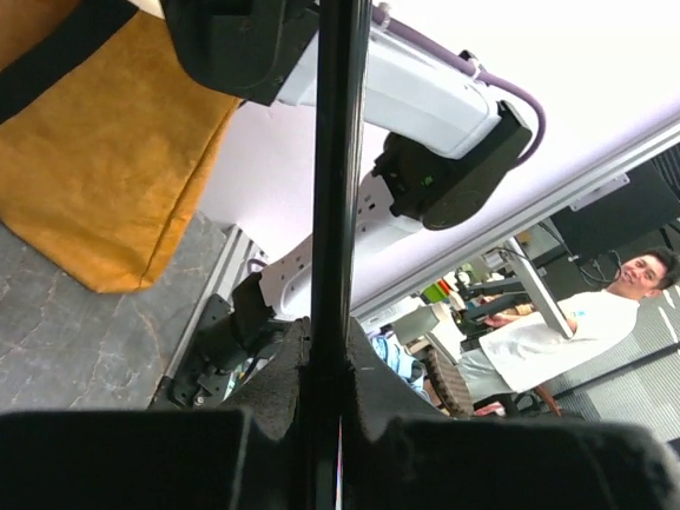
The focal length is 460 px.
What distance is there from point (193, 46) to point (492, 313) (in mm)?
1423

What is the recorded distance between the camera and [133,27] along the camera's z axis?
0.378m

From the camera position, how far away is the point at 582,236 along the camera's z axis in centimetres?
94.2

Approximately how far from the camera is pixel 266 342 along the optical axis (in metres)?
0.536

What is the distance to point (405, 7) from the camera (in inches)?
26.18

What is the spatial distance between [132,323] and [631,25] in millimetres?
796

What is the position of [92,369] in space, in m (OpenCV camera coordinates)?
(-0.248, 0.115, 0.454)

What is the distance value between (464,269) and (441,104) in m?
1.135

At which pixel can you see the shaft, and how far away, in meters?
(337, 156), 0.089 meters

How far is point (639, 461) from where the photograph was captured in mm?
32

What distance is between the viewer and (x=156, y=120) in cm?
43.6

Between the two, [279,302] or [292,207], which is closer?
[279,302]

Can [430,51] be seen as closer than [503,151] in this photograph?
Yes

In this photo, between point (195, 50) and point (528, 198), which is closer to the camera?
point (195, 50)

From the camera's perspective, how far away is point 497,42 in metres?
0.688

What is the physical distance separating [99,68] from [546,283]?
987 millimetres

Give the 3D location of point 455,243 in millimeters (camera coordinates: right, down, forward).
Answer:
(214, -22, 860)

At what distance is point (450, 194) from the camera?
15.50 inches
